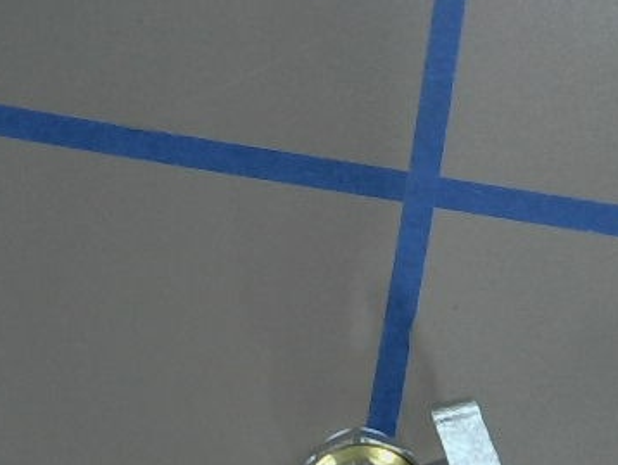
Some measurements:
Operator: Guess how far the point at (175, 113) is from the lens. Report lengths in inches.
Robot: approx. 10.2 in
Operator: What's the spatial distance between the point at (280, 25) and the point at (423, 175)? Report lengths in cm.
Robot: approx. 6.6 cm
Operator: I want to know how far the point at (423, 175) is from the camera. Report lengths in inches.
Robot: approx. 10.1 in
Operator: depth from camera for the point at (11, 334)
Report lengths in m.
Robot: approx. 0.261 m
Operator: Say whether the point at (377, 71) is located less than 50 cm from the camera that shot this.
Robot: yes
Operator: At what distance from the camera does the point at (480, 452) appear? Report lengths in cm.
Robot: approx. 21.6 cm
